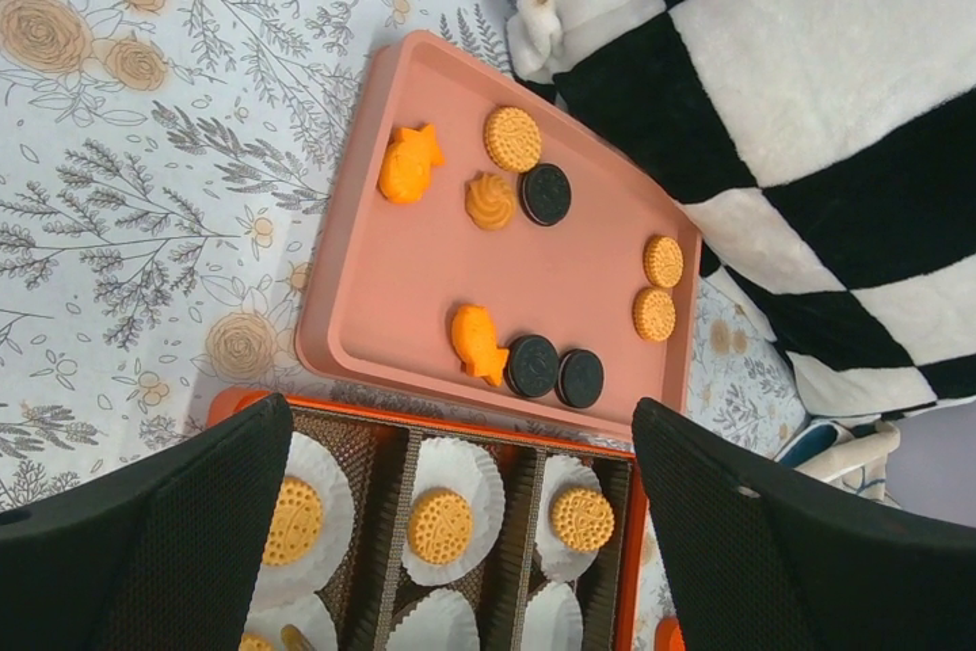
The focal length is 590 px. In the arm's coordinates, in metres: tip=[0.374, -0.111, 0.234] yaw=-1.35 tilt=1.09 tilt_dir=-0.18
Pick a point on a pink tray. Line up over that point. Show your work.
Pink tray: at (407, 263)
Spot straight below the gripper: (230, 391)
Gap right in the picture: about 0.105 m
Gap up in the picture: about 0.083 m
Picture right, in the arm's axes = (cos(yaw), sin(yaw)) = (cos(-1.35), sin(-1.35)) = (0.219, -0.976)
Picture up, in the arm's axes = (-sin(yaw), cos(yaw)) = (0.976, 0.219)
Move = gap right * picture right + gap up * picture up = 0.105 * (0.219, -0.976) + 0.083 * (0.976, 0.219) = (0.104, -0.084) m
New position = tip + move = (0.374, -0.111) + (0.104, -0.084) = (0.478, -0.195) m
Length of the move = sqrt(0.104^2 + (-0.084)^2) = 0.134 m
Lined up before moving (within 0.02 m)? 0.134 >= 0.02, so no
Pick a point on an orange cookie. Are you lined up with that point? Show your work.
Orange cookie: at (654, 311)
Spot straight below the gripper: (230, 391)
Gap right in the picture: about 0.346 m
Gap up in the picture: about 0.068 m
Picture right, in the arm's axes = (cos(yaw), sin(yaw)) = (cos(-1.35), sin(-1.35)) = (0.219, -0.976)
Picture up, in the arm's axes = (-sin(yaw), cos(yaw)) = (0.976, 0.219)
Move = gap right * picture right + gap up * picture up = 0.346 * (0.219, -0.976) + 0.068 * (0.976, 0.219) = (0.142, -0.323) m
New position = tip + move = (0.374, -0.111) + (0.142, -0.323) = (0.516, -0.434) m
Length of the move = sqrt(0.142^2 + (-0.323)^2) = 0.353 m
Lined up (within 0.02 m)? 0.353 >= 0.02, so no
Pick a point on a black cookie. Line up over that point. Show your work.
Black cookie: at (542, 186)
Spot straight below the gripper: (230, 391)
Gap right in the picture: about 0.212 m
Gap up in the picture: about 0.152 m
Picture right, in the arm's axes = (cos(yaw), sin(yaw)) = (cos(-1.35), sin(-1.35)) = (0.219, -0.976)
Picture up, in the arm's axes = (-sin(yaw), cos(yaw)) = (0.976, 0.219)
Move = gap right * picture right + gap up * picture up = 0.212 * (0.219, -0.976) + 0.152 * (0.976, 0.219) = (0.195, -0.174) m
New position = tip + move = (0.374, -0.111) + (0.195, -0.174) = (0.569, -0.285) m
Length of the move = sqrt(0.195^2 + (-0.174)^2) = 0.261 m
Lined up before moving (within 0.02 m)? 0.261 >= 0.02, so no
